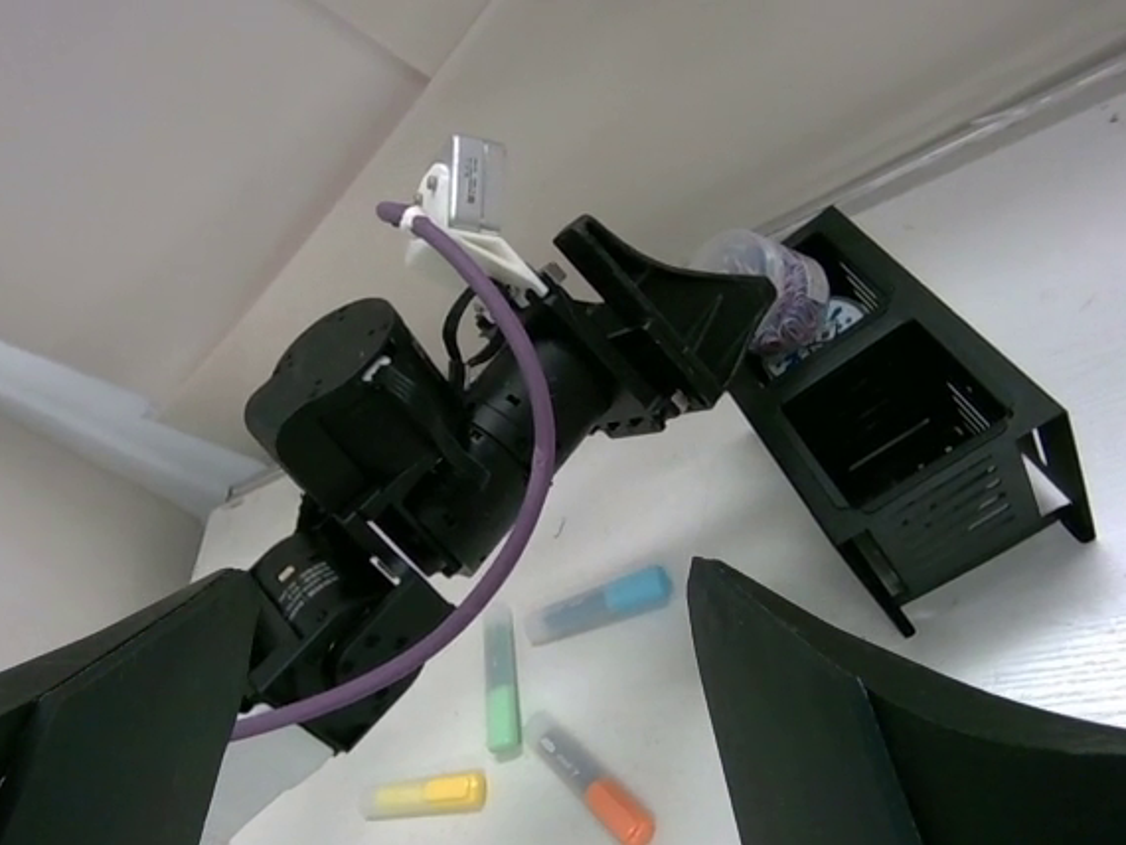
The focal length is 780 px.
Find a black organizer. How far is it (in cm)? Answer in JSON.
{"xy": [903, 429], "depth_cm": 44.1}
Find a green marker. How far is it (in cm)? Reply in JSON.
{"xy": [500, 642], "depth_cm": 60.1}
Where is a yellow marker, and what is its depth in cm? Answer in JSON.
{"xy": [443, 794], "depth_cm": 55.9}
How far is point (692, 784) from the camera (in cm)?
47.0
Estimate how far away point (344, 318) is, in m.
0.296
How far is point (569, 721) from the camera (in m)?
0.543
